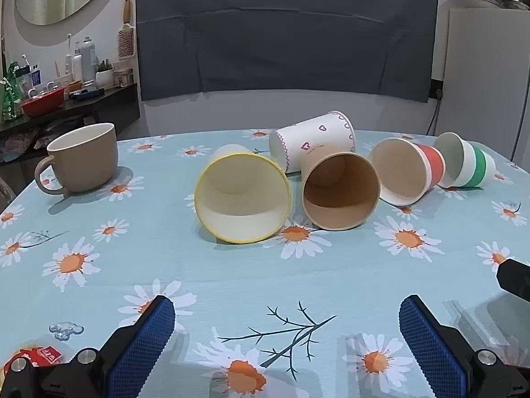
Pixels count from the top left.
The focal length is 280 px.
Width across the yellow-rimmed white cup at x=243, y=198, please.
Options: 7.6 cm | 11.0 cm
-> 7.6 cm
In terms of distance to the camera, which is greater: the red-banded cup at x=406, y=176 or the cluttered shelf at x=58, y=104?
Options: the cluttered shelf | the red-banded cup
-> the cluttered shelf
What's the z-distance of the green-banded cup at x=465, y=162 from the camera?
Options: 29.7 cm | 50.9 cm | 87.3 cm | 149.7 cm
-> 29.7 cm
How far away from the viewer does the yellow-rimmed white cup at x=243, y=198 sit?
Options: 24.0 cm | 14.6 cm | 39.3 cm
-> 24.0 cm
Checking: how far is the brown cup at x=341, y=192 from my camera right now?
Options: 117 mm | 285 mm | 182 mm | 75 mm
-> 285 mm
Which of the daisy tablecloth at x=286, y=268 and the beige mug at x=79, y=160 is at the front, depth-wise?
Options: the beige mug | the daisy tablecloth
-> the daisy tablecloth
